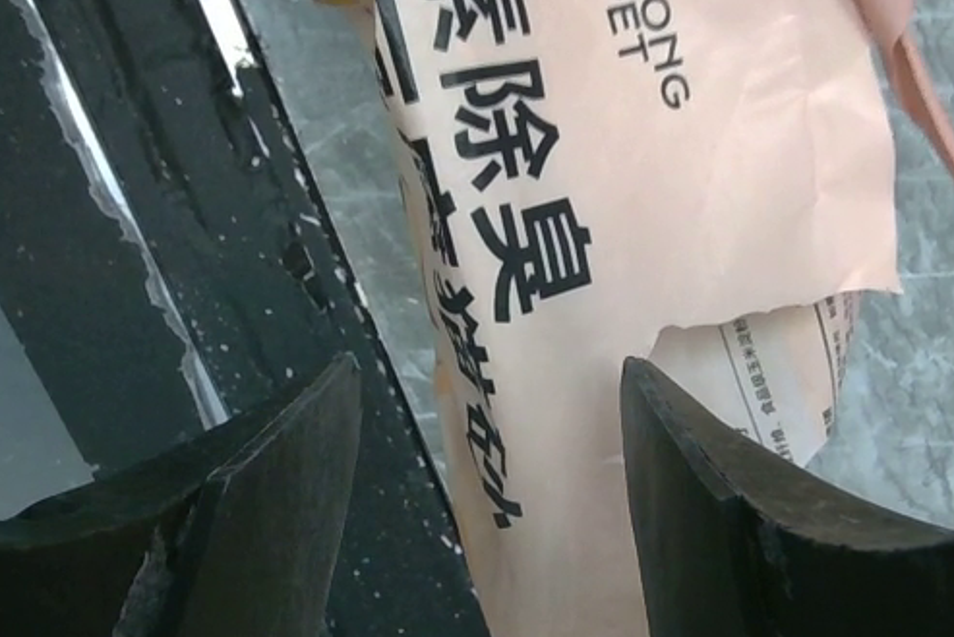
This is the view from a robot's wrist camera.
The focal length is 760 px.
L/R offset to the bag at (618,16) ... 2.7 centimeters to the right
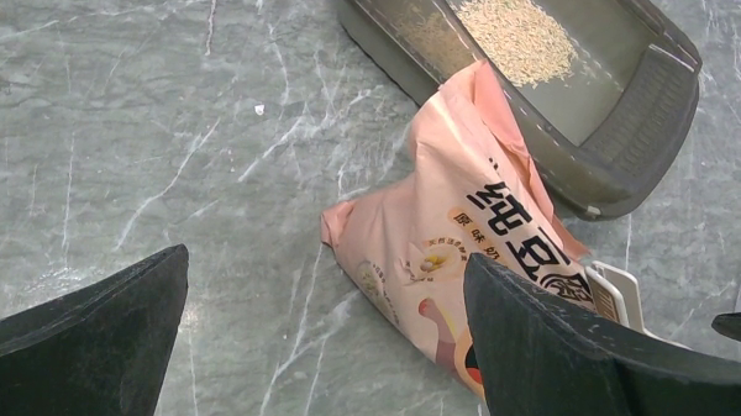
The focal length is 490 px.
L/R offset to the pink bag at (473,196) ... 7.1 centimeters to the right
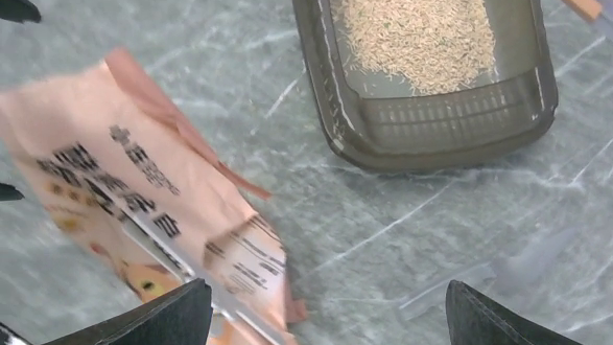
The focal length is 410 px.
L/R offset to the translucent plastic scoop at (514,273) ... 20.9 centimeters to the right
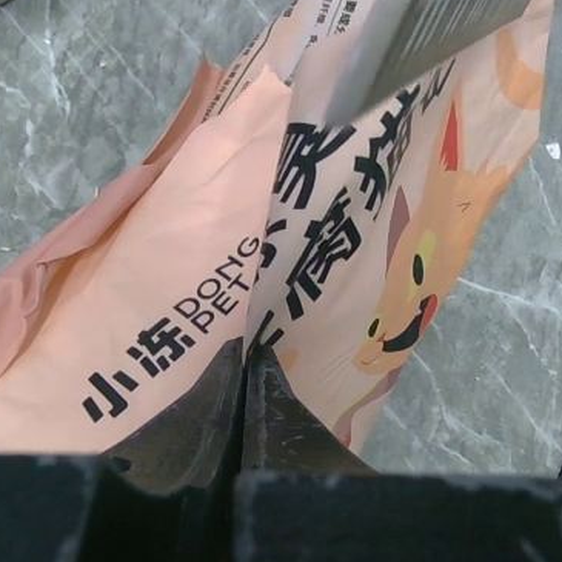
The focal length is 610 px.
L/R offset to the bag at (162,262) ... 2.7 centimeters to the left
